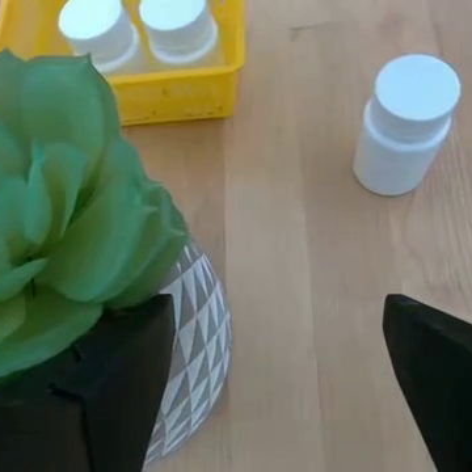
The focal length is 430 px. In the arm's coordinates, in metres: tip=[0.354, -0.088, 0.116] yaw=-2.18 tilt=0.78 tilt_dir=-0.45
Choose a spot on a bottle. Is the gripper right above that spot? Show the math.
Bottle: pixel (409, 109)
Spot straight below the gripper: (291, 367)
Error right in the image ≈ 0.058 m
Error up in the image ≈ 0.097 m
Image right, in the arm's axes = (cos(yaw), sin(yaw)) = (cos(-2.18), sin(-2.18)) = (-0.572, -0.820)
Image up, in the arm's axes = (-sin(yaw), cos(yaw)) = (0.820, -0.572)
Move = error right × image right + error up × image up = 0.058 × (-0.572, -0.820) + 0.097 × (0.820, -0.572) = (0.046, -0.103) m
New position = tip + move = (0.354, -0.088) + (0.046, -0.103) = (0.400, -0.191) m
Length of the move = √(0.046² + (-0.103)²) = 0.113 m
Lined up (within 0.02 m)? 0.113 ≥ 0.02, so no
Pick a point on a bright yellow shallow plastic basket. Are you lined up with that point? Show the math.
Bright yellow shallow plastic basket: pixel (173, 96)
Spot straight below the gripper: (291, 367)
Error right in the image ≈ -0.059 m
Error up in the image ≈ 0.146 m
Image right, in the arm's axes = (cos(yaw), sin(yaw)) = (cos(-2.18), sin(-2.18)) = (-0.572, -0.820)
Image up, in the arm's axes = (-sin(yaw), cos(yaw)) = (0.820, -0.572)
Move = error right × image right + error up × image up = -0.059 × (-0.572, -0.820) + 0.146 × (0.820, -0.572) = (0.153, -0.035) m
New position = tip + move = (0.354, -0.088) + (0.153, -0.035) = (0.507, -0.123) m
Length of the move = √(0.153² + (-0.035)²) = 0.157 m
Lined up (within 0.02 m)? 0.157 ≥ 0.02, so no
